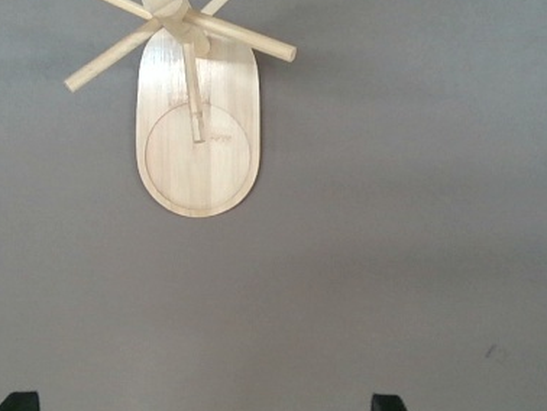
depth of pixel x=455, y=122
645 millimeters
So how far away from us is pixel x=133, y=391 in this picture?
683 millimeters
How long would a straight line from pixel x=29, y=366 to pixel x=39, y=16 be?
415 millimeters
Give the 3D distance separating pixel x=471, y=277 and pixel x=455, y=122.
184 millimeters
